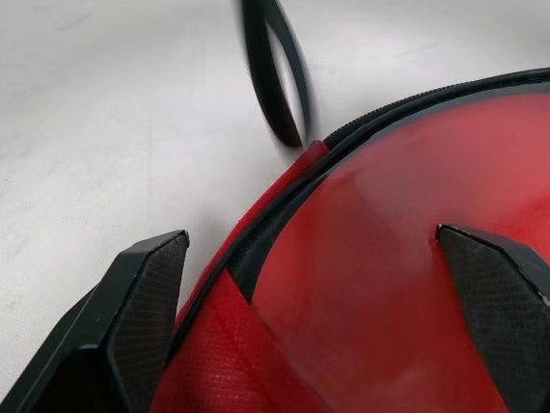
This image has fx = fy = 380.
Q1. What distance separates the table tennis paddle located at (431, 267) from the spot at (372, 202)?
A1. 2.4 cm.

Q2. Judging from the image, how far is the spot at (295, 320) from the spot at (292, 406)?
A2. 1.9 cm.

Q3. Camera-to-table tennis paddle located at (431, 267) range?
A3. 10.0 cm.

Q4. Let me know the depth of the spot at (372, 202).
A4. 10.9 cm.

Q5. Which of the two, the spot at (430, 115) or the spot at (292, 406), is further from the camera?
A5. The spot at (430, 115).

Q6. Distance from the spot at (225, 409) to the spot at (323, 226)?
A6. 5.1 cm.

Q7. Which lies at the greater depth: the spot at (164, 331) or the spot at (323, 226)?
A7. The spot at (323, 226).

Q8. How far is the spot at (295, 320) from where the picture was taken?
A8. 9.3 cm.

